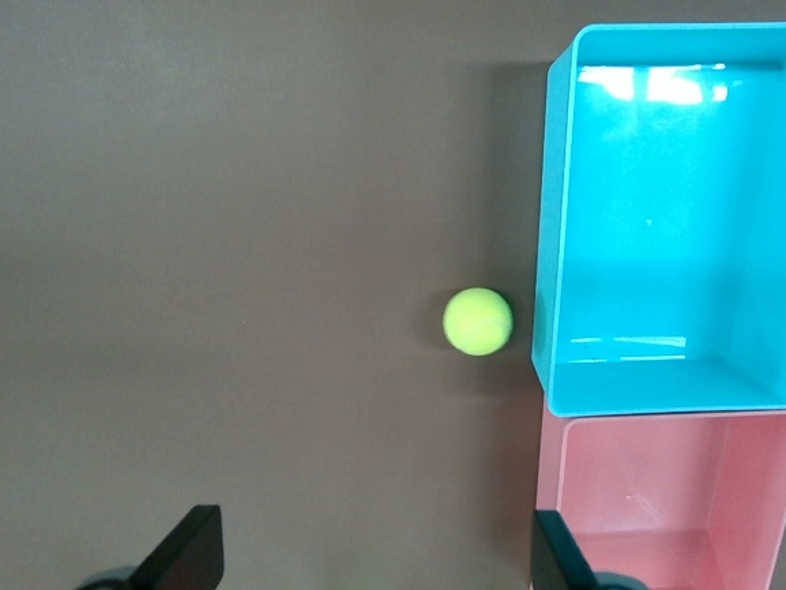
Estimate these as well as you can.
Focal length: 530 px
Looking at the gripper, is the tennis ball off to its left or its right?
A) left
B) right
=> B
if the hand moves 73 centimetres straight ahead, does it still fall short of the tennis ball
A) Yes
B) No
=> B
